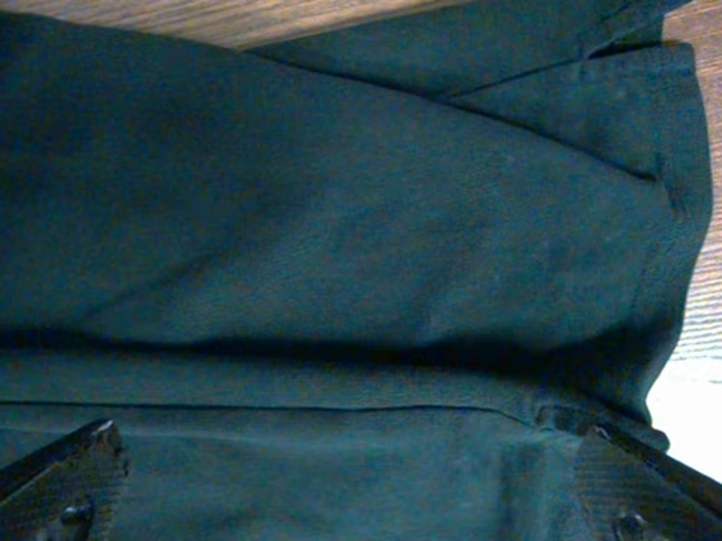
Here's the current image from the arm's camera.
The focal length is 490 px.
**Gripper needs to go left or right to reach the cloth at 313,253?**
Left

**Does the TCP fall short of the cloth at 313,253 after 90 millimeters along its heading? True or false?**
True

